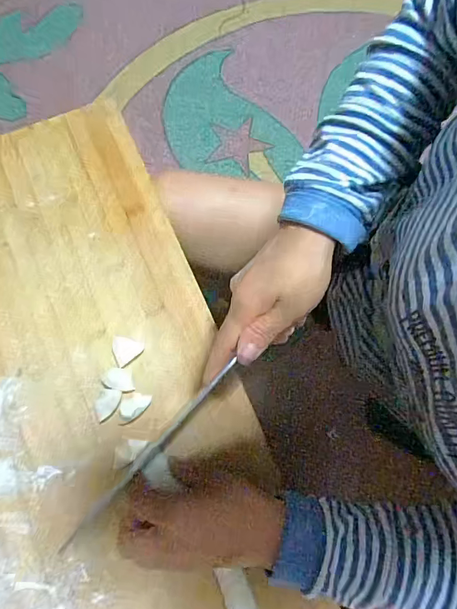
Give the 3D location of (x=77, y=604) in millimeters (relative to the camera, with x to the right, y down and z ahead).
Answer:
(-134, 267, 373)

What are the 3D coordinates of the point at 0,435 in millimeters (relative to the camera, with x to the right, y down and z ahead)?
(-223, 129, 409)

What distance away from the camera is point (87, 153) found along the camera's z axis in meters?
0.48

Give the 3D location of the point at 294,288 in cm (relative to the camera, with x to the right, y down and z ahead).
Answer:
(5.0, -1.2, 31.7)

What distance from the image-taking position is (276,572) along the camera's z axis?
31.5 centimetres

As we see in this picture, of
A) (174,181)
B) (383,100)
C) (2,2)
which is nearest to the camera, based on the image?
(383,100)

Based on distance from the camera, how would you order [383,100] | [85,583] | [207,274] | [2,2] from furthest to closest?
1. [2,2]
2. [207,274]
3. [85,583]
4. [383,100]

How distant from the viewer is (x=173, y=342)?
43.1cm

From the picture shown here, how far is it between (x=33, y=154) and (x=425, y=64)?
16.19 inches

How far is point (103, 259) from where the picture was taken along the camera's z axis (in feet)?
1.49

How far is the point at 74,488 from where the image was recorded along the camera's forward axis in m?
0.39

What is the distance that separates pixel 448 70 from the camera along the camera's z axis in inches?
11.35

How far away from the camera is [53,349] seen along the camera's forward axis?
16.80 inches

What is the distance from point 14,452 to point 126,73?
3.309ft

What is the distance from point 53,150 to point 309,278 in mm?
352

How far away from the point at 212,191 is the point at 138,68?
75.9 cm

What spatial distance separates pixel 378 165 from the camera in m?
0.31

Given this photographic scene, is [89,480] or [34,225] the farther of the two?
[34,225]

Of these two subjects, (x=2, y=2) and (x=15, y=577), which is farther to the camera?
(x=2, y=2)

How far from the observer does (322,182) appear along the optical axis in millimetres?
303

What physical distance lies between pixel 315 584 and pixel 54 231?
1.358 feet

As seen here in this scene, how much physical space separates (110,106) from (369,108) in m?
0.33
